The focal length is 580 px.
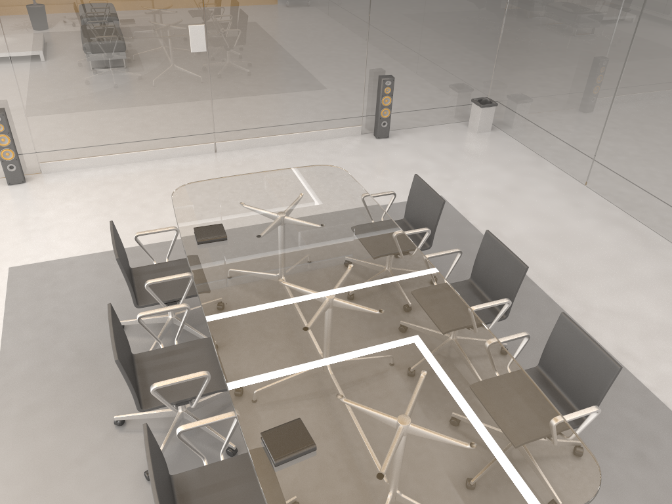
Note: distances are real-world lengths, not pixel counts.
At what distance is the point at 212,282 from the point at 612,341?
2.78 metres

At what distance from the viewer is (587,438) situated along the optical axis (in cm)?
337

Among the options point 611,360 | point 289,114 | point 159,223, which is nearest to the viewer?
point 611,360

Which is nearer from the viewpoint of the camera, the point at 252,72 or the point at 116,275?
the point at 116,275

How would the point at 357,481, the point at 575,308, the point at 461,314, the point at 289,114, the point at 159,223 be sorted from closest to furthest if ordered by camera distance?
1. the point at 357,481
2. the point at 461,314
3. the point at 575,308
4. the point at 159,223
5. the point at 289,114

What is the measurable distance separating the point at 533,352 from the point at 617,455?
33.2 inches

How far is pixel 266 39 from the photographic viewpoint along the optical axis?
5806mm

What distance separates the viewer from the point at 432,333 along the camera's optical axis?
2980 mm

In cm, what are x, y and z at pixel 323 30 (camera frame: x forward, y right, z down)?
(597, -13, -227)

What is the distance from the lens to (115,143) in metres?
5.82

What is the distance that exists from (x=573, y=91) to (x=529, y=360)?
10.9 ft

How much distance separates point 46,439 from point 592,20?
18.6ft

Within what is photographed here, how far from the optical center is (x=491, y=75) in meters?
7.05

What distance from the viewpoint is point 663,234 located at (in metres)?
5.21

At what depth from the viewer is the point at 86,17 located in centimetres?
512

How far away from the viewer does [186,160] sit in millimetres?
6084

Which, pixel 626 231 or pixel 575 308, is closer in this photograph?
pixel 575 308

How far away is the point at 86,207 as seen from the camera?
17.2 feet

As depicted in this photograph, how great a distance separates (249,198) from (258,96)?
7.96 feet

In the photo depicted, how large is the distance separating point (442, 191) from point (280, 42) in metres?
2.22

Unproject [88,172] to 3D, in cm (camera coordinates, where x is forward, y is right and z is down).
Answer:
(577, -246, -78)

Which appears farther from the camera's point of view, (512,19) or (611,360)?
(512,19)

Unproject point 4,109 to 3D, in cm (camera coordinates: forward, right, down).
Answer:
(529, -301, -130)
